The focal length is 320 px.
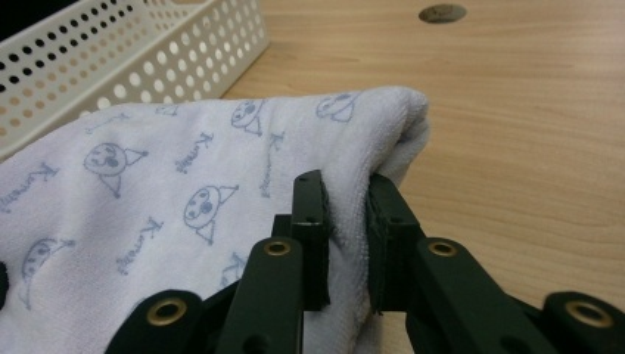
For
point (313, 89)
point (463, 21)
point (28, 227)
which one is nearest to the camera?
point (28, 227)

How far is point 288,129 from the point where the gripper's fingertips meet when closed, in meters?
0.03

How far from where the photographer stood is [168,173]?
0.14m

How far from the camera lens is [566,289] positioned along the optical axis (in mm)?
148

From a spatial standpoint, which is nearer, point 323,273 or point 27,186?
point 323,273

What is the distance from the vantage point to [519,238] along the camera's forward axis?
0.17m

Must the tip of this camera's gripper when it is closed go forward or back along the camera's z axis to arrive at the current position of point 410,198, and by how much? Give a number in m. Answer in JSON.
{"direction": "forward", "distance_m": 0.086}

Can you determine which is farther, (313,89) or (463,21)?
(463,21)

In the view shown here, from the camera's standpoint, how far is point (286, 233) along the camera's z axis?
0.272 ft

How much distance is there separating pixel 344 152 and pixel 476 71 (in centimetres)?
23.4

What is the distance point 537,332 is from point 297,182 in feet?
0.21

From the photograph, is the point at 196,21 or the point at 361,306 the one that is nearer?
the point at 361,306

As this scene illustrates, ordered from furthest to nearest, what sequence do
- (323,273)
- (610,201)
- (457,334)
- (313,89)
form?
1. (313,89)
2. (610,201)
3. (323,273)
4. (457,334)

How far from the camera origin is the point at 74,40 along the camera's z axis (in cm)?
36.5

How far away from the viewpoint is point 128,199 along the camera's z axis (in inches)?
5.30

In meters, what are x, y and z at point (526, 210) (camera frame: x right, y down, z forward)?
(0.120, 0.019, 0.178)

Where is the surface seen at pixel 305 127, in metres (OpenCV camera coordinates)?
(-0.002, -0.018, 0.119)

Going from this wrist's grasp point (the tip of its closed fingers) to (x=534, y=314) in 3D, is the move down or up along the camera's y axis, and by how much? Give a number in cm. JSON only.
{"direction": "down", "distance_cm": 1.9}

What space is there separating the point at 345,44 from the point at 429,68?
0.331 ft

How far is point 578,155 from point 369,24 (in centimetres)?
25.5

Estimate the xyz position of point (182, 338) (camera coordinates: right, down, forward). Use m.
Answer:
(-0.019, 0.024, 0.047)

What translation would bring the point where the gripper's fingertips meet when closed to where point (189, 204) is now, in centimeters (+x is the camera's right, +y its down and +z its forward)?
(-5.8, 0.5, 1.6)

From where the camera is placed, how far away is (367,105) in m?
0.10

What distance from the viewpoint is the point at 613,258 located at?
0.503 ft

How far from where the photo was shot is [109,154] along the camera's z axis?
151 mm

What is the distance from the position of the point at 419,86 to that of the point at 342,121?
19.6cm
